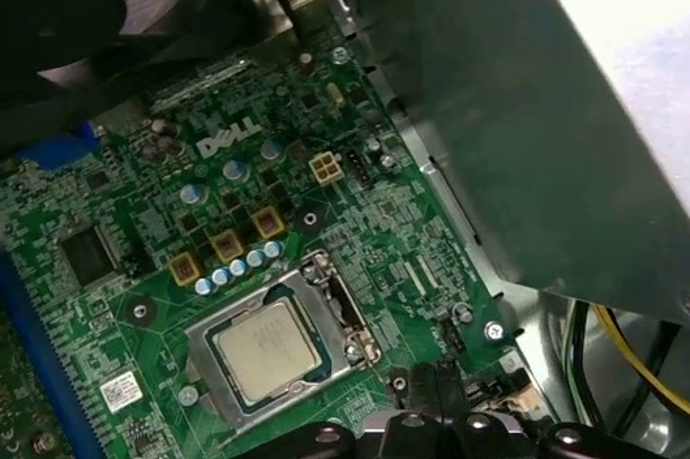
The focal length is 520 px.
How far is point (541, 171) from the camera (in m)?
0.121
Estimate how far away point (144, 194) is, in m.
0.208
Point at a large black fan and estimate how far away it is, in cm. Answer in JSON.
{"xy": [81, 34], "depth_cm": 12.5}
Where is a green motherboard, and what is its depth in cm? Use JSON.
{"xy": [264, 166], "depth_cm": 21.3}
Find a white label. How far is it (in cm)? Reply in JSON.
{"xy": [121, 390], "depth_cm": 19.7}
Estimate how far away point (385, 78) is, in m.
0.231
